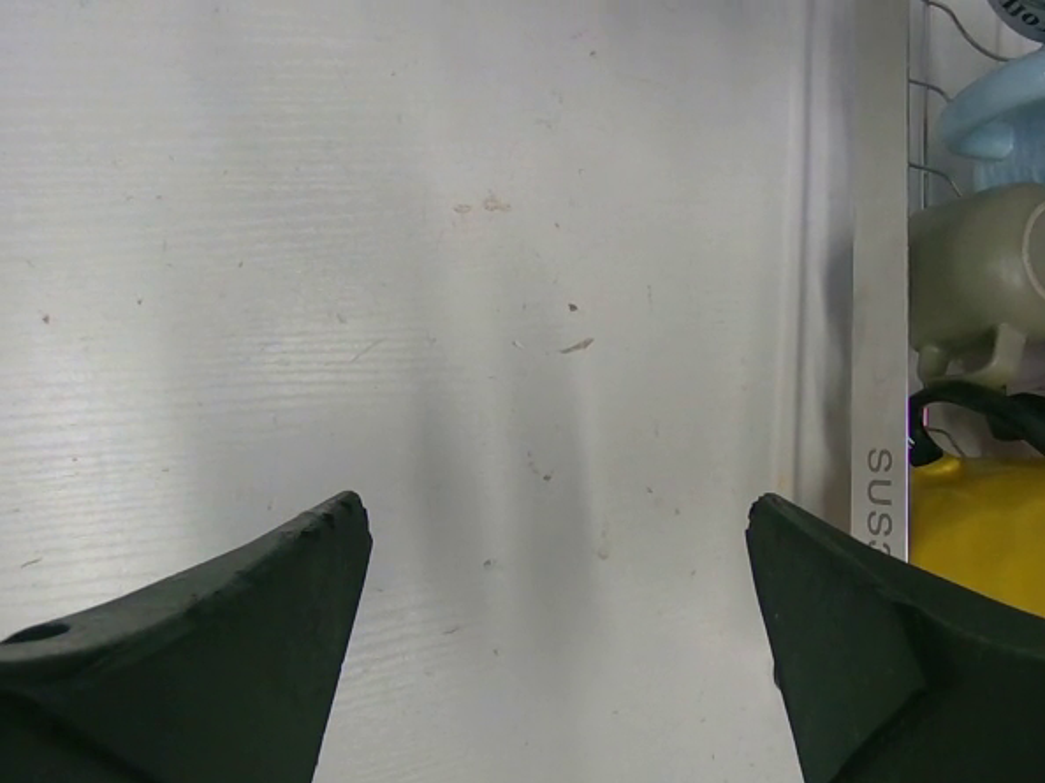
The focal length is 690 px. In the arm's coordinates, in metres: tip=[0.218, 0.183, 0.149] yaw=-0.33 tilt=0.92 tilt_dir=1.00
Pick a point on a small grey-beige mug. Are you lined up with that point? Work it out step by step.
Small grey-beige mug: pixel (1007, 259)
Spot straight below the gripper: (462, 472)
Offset right in the picture ≈ 0.180 m
Offset up in the picture ≈ 0.080 m
Picture right, in the arm's axes = (cos(yaw), sin(yaw)) = (cos(-0.33), sin(-0.33)) = (0.946, -0.324)
Picture up, in the arm's axes = (-sin(yaw), cos(yaw)) = (0.324, 0.946)
Move = offset right × picture right + offset up × picture up = 0.180 × (0.946, -0.324) + 0.080 × (0.324, 0.946) = (0.196, 0.017) m
New position = tip + move = (0.218, 0.183) + (0.196, 0.017) = (0.414, 0.200) m
Length of the move = √(0.196² + 0.017²) = 0.197 m
Lined up (within 0.02 m)? 0.197 ≥ 0.02, so no
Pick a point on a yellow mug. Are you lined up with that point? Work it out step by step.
Yellow mug: pixel (1026, 532)
Spot straight below the gripper: (462, 472)
Offset right in the picture ≈ 0.165 m
Offset up in the picture ≈ -0.015 m
Picture right, in the arm's axes = (cos(yaw), sin(yaw)) = (cos(-0.33), sin(-0.33)) = (0.946, -0.324)
Picture up, in the arm's axes = (-sin(yaw), cos(yaw)) = (0.324, 0.946)
Move = offset right × picture right + offset up × picture up = 0.165 × (0.946, -0.324) + (-0.015) × (0.324, 0.946) = (0.151, -0.068) m
New position = tip + move = (0.218, 0.183) + (0.151, -0.068) = (0.369, 0.115) m
Length of the move = √(0.151² + (-0.068)²) = 0.166 m
Lined up (within 0.02 m)? 0.166 ≥ 0.02, so no
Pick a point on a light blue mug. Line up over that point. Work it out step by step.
Light blue mug: pixel (1042, 122)
Spot straight below the gripper: (462, 472)
Offset right in the picture ≈ 0.215 m
Offset up in the picture ≈ 0.139 m
Picture right, in the arm's axes = (cos(yaw), sin(yaw)) = (cos(-0.33), sin(-0.33)) = (0.946, -0.324)
Picture up, in the arm's axes = (-sin(yaw), cos(yaw)) = (0.324, 0.946)
Move = offset right × picture right + offset up × picture up = 0.215 × (0.946, -0.324) + 0.139 × (0.324, 0.946) = (0.248, 0.062) m
New position = tip + move = (0.218, 0.183) + (0.248, 0.062) = (0.466, 0.245) m
Length of the move = √(0.248² + 0.062²) = 0.256 m
Lined up before moving (within 0.02 m)? 0.256 ≥ 0.02, so no
